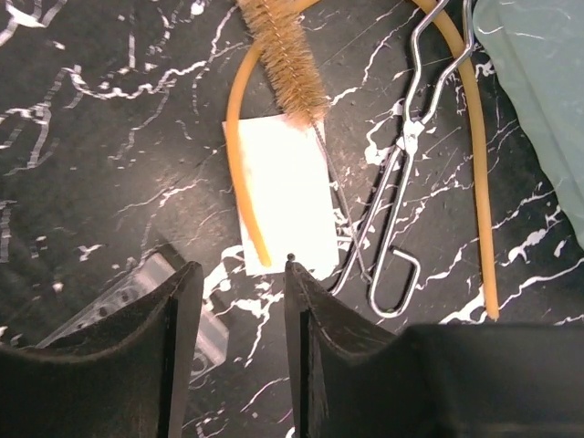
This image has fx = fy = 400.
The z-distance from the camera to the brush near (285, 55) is 205 millimeters.
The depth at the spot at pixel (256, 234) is 248 millimeters.
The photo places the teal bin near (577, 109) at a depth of 248 millimeters.
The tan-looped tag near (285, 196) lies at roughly 246 millimeters from the camera.
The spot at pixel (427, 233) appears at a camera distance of 266 millimeters.
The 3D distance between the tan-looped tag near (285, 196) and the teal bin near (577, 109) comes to 181 millimeters.
